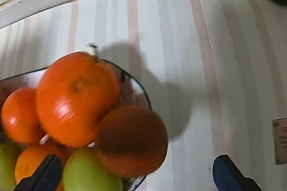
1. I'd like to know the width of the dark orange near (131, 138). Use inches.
Roughly 2.0 in.
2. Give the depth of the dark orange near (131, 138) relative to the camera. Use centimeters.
That's 13.3 cm.
